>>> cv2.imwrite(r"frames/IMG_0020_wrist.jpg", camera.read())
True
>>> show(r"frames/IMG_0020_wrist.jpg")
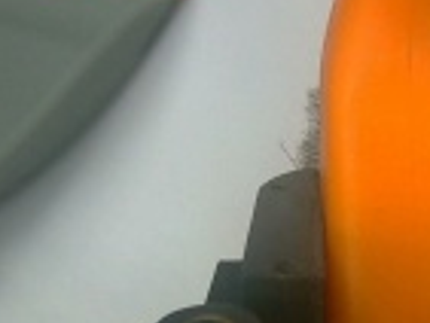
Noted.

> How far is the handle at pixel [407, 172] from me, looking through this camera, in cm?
7.4
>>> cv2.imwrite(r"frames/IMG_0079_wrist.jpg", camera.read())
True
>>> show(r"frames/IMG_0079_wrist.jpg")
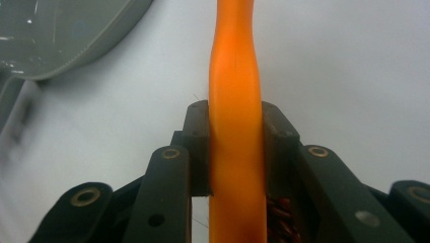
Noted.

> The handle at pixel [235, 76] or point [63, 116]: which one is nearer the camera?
handle at pixel [235, 76]
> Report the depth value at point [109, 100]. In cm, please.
19.4
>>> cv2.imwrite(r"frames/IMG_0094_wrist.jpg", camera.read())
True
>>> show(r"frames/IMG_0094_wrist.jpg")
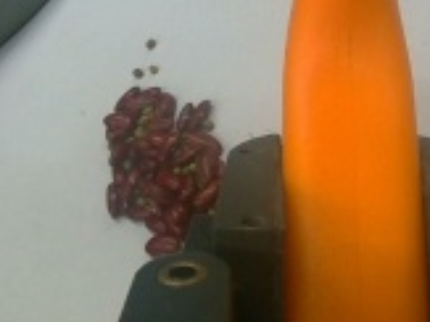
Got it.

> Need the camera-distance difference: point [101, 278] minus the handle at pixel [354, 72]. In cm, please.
16.5
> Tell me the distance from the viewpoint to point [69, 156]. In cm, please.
29.7
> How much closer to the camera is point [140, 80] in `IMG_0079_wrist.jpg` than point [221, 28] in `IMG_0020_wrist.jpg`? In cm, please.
3.8
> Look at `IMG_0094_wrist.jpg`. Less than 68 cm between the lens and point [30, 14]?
Yes.
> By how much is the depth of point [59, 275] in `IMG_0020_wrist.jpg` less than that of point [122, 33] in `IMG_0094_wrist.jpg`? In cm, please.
11.4
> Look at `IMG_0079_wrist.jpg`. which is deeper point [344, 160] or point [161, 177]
point [344, 160]
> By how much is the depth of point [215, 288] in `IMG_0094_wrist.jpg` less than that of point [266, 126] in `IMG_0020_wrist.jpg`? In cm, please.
12.9
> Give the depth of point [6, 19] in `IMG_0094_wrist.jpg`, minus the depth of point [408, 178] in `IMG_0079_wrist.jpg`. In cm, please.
27.1
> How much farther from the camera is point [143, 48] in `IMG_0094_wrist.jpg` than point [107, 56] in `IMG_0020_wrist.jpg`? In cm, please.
9.7
